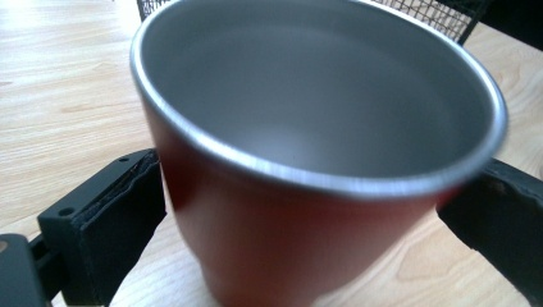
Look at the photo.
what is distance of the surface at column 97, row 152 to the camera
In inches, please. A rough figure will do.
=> 8
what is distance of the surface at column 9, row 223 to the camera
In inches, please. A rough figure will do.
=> 6
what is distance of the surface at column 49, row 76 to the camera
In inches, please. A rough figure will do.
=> 10
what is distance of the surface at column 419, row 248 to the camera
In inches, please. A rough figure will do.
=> 7
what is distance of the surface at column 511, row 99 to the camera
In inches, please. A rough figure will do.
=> 13
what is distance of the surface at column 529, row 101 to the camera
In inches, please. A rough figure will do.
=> 13
